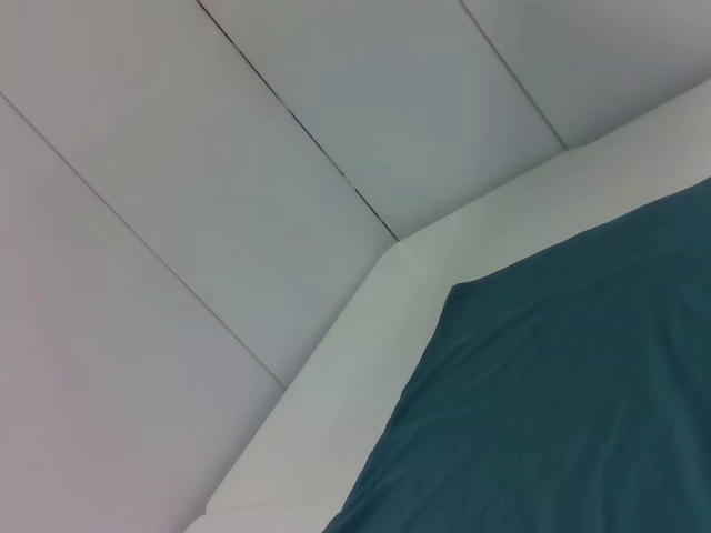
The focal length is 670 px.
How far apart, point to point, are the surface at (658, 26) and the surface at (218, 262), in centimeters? Around 67.3 centimeters.
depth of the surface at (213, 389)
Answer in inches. About 37.9 inches from the camera.
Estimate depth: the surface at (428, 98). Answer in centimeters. Around 103.5 centimeters.
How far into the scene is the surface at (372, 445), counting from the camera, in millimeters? It's 680 millimeters away.
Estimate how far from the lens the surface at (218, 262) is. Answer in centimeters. Around 102.4 centimeters.
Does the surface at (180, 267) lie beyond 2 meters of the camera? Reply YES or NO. NO
